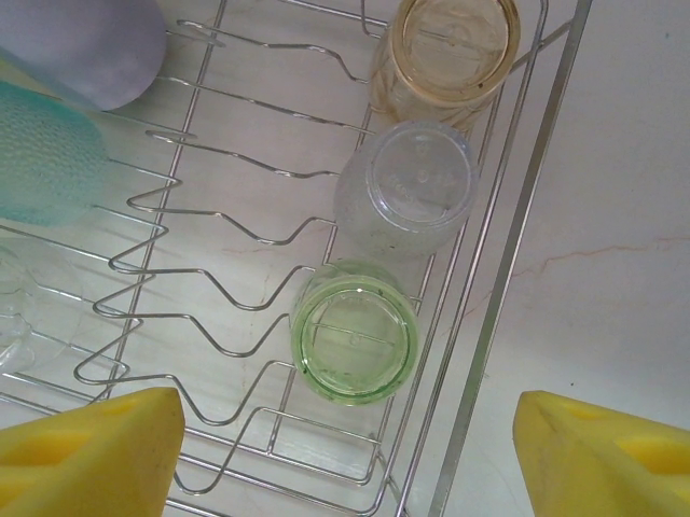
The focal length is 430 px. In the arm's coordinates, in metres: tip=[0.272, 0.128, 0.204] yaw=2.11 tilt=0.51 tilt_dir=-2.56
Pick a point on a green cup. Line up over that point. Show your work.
Green cup: pixel (356, 339)
Going straight down, the gripper lands at: (352, 345)
Offset right in the picture ≈ 0.002 m
Offset up in the picture ≈ 0.003 m
Picture right, in the arm's axes = (cos(yaw), sin(yaw)) = (cos(2.11), sin(2.11)) = (-0.513, 0.858)
Picture up, in the arm's axes = (-sin(yaw), cos(yaw)) = (-0.858, -0.513)
Move = offset right · picture right + offset up · picture up = 0.002 · (-0.513, 0.858) + 0.003 · (-0.858, -0.513) = (-0.004, 0.000) m
New position = tip + move = (0.272, 0.128) + (-0.004, 0.000) = (0.268, 0.128) m
Distance to move = √((-0.004)² + 0.000²) = 0.004 m
Lined up before the move (within 0.02 m)? 0.004 < 0.02, so yes
